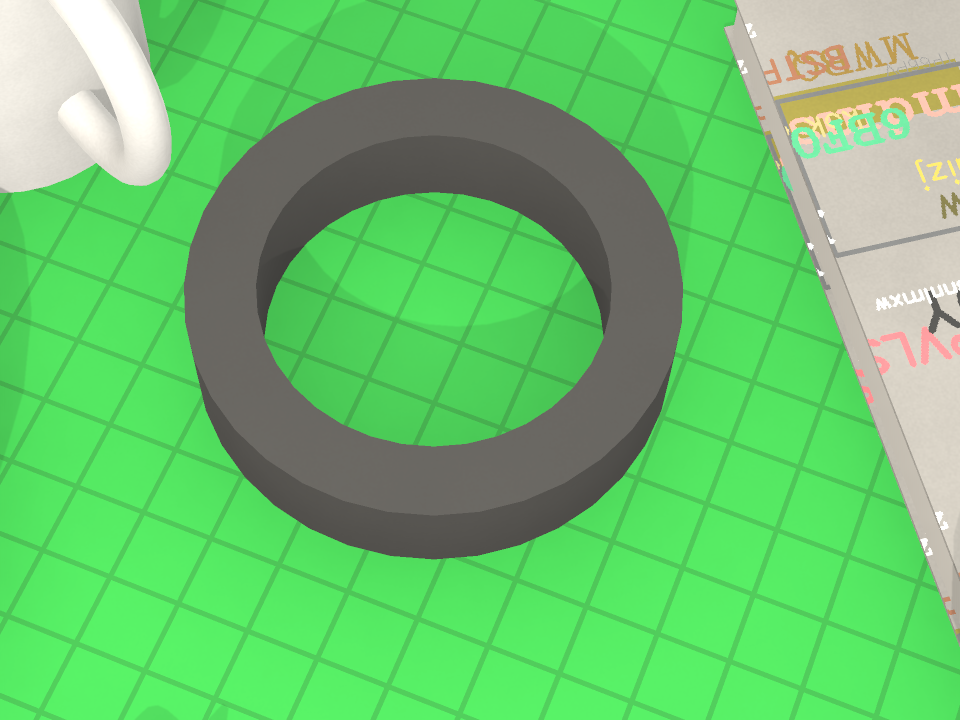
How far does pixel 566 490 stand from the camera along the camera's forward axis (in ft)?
1.39

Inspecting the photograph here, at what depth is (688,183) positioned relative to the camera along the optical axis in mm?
482

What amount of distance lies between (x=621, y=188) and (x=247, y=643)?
0.13 meters

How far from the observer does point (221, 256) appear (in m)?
0.44

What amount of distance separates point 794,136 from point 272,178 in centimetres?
11.9

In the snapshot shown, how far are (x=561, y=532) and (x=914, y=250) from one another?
101mm

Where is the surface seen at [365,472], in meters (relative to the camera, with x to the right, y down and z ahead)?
(-0.023, 0.023, 0.420)

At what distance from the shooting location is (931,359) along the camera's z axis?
0.44m

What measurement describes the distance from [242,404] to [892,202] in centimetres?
15.3

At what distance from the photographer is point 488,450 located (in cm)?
42.3

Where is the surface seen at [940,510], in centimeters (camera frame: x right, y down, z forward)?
(9.6, 3.1, 42.8)

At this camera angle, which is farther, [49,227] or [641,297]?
[49,227]

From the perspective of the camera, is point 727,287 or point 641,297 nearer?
point 641,297

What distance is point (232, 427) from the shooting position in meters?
0.42

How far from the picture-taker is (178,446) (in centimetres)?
44.9

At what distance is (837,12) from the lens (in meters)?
0.49

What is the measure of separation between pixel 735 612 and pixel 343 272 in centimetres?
11.7

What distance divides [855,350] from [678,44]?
91 millimetres

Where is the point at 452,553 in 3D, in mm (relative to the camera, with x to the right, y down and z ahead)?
(-6, 41, 436)

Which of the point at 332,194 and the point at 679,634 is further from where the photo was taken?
the point at 332,194

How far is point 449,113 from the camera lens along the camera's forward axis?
46.1 centimetres
